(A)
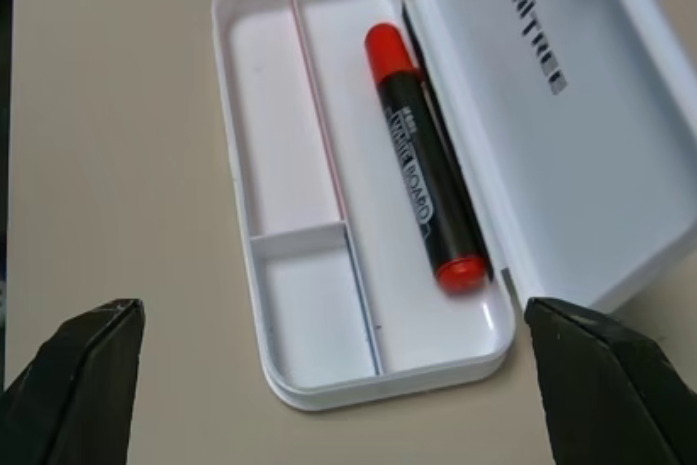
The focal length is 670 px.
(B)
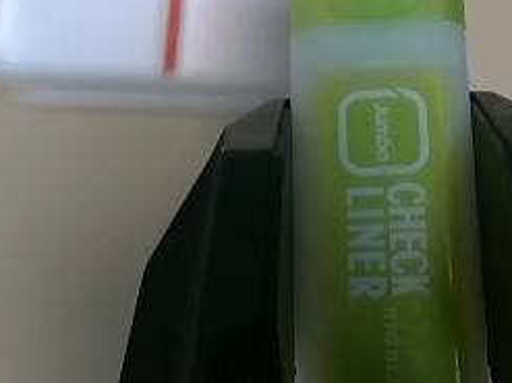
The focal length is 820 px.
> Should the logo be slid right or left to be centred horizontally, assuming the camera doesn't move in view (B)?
left
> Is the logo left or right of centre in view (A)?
right
